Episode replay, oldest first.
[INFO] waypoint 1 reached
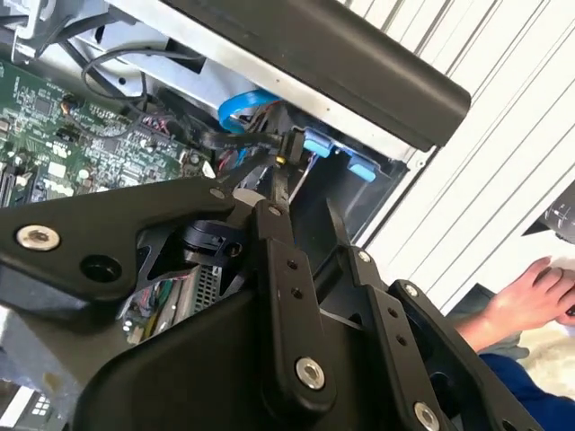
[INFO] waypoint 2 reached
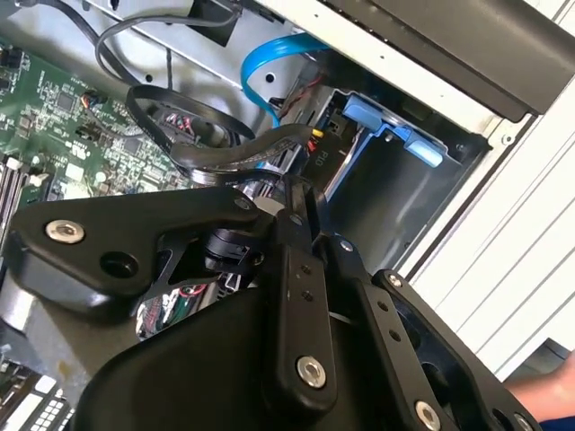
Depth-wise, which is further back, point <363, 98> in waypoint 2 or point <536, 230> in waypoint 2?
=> Point <536, 230> in waypoint 2
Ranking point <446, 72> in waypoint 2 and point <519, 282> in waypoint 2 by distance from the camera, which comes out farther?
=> Point <519, 282> in waypoint 2
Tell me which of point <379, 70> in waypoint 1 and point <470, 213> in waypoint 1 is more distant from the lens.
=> Point <470, 213> in waypoint 1
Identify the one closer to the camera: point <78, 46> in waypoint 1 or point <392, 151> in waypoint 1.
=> Point <392, 151> in waypoint 1
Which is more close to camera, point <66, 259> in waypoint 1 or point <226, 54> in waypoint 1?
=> Point <66, 259> in waypoint 1
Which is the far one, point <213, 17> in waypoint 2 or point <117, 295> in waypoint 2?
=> Point <213, 17> in waypoint 2
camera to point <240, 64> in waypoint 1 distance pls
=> 161 millimetres
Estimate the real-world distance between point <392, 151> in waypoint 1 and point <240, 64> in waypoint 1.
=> 88 millimetres
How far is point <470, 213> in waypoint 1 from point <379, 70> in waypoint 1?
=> 313 millimetres
